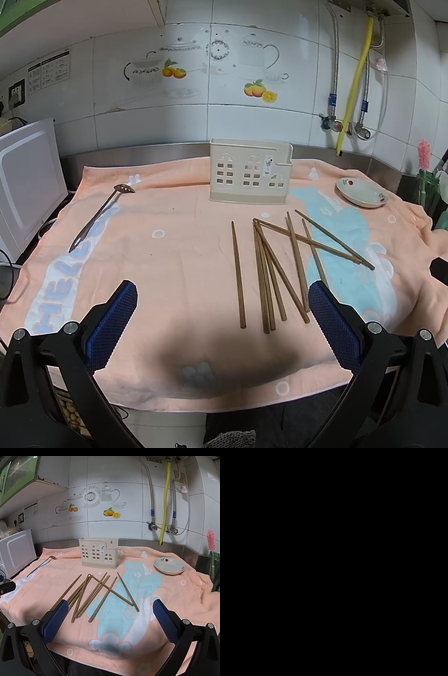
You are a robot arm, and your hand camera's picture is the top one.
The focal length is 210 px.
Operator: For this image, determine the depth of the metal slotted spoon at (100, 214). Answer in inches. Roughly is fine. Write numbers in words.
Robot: Seventeen inches
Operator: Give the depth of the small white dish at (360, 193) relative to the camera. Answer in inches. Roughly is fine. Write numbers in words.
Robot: Twenty-four inches
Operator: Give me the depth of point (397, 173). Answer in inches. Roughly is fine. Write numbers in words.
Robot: Twenty-one inches
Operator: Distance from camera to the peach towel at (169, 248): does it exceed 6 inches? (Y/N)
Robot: Y
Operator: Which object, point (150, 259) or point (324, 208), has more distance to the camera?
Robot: Point (324, 208)
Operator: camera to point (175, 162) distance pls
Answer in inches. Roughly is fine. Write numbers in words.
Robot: Twenty-two inches
